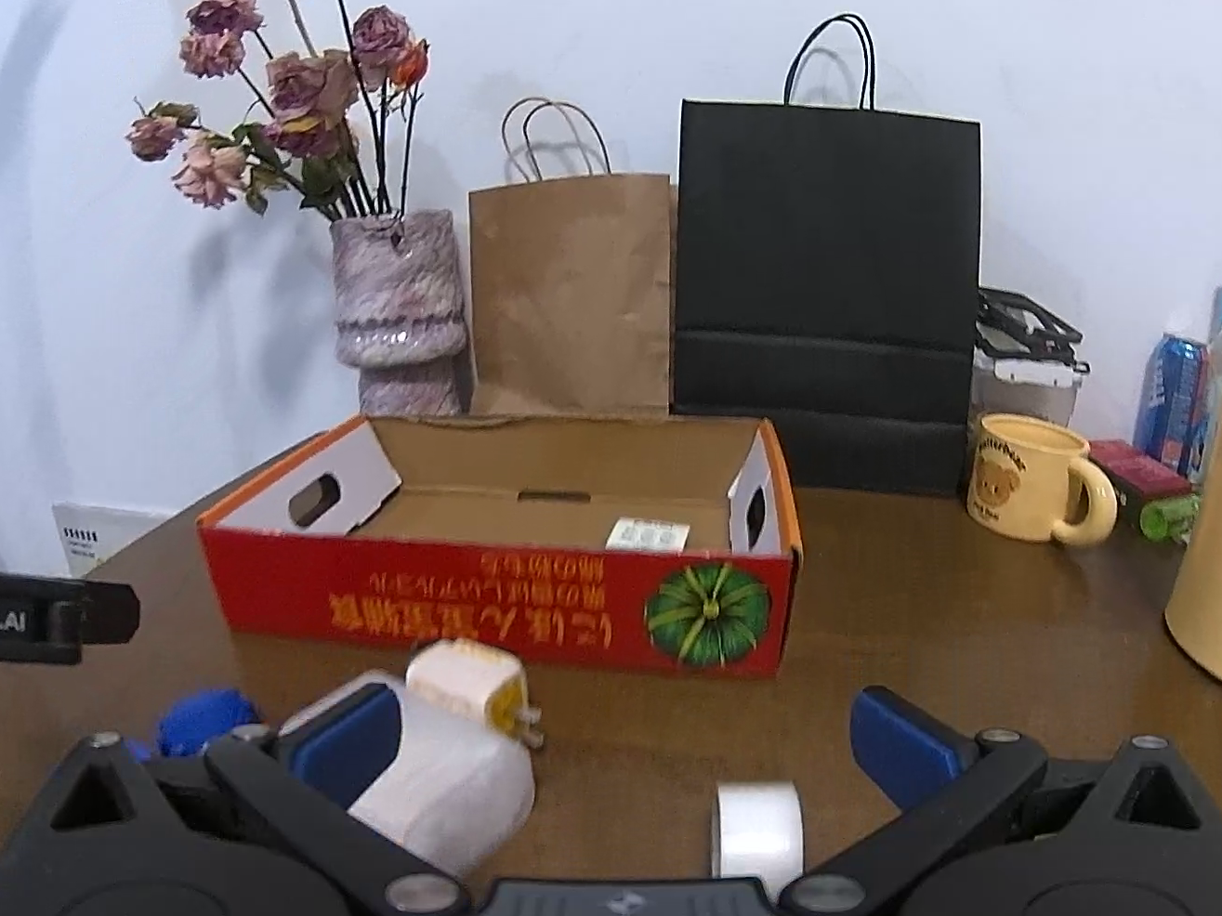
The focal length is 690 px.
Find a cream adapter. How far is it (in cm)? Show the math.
Location: (469, 680)
Opposite edges: (417, 652), (531, 706)
Size in the image = sqrt((531 - 417)**2 + (706 - 652)**2) = 126 px
Actual size ~ 5.4 cm
Depth = focal length * actual size / size in the image = 690 * 5.4 / 126 = 29.6 cm
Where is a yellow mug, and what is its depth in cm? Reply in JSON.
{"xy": [1031, 490], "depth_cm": 45.8}
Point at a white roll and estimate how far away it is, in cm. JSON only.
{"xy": [757, 829], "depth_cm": 19.5}
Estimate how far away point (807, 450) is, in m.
0.567
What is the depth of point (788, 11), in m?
0.507
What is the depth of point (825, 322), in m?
0.527
